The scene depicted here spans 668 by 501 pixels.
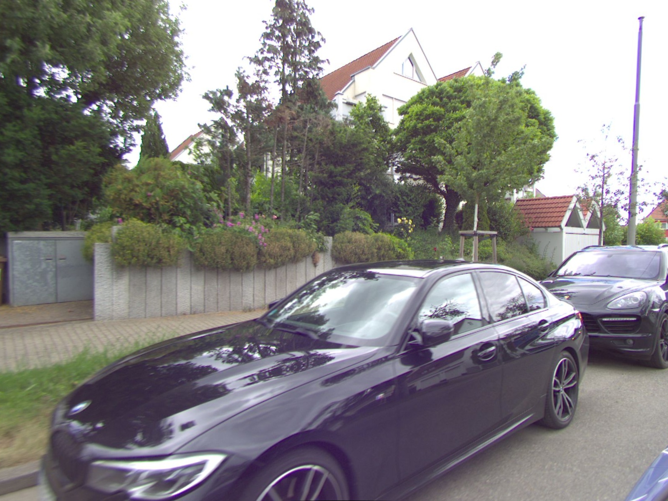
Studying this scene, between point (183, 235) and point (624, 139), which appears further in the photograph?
point (624, 139)

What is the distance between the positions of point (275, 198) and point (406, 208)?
8112 millimetres

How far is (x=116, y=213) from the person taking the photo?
28.9ft

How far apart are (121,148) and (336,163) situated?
5692 mm

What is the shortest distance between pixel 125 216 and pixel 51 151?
6.11ft

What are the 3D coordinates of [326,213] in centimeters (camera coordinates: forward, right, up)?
(1085, -19, 95)

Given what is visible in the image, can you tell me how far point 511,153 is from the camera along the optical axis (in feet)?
25.6

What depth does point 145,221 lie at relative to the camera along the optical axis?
802 centimetres

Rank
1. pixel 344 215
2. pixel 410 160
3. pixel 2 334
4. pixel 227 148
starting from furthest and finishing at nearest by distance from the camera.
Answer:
pixel 410 160 > pixel 344 215 > pixel 227 148 > pixel 2 334

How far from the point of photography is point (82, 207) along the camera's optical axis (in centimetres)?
1013

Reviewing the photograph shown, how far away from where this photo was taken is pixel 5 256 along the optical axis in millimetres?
7714

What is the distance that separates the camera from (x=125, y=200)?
26.7 ft

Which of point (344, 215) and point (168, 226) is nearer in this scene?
point (168, 226)

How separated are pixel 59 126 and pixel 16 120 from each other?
86 centimetres

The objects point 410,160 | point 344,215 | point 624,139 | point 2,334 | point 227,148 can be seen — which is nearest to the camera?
point 2,334

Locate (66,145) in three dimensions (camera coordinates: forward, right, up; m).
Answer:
(7.35, -4.68, 1.76)

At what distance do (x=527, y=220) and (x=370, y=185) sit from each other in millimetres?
7187

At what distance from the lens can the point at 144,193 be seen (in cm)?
785

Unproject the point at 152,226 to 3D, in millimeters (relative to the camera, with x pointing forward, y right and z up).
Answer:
(7357, -3194, 399)

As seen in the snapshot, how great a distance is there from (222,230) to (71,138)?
3.33 meters

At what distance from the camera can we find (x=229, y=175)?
9.18 meters

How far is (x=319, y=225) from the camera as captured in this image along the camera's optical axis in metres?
10.8

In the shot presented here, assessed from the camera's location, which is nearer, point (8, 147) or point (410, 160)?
point (8, 147)
